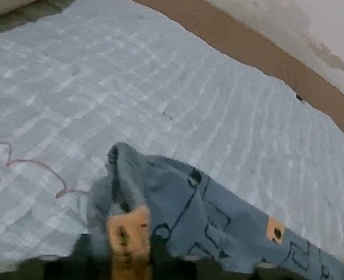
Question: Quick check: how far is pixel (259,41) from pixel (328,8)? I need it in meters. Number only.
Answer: 0.369

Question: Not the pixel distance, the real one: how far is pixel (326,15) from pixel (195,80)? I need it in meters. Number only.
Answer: 1.088

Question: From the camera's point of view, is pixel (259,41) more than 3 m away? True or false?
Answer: false

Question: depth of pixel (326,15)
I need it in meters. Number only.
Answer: 1.228

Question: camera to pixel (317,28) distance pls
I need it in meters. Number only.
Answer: 1.260

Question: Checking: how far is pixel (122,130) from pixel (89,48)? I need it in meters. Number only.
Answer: 0.142

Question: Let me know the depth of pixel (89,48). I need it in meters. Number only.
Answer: 0.361

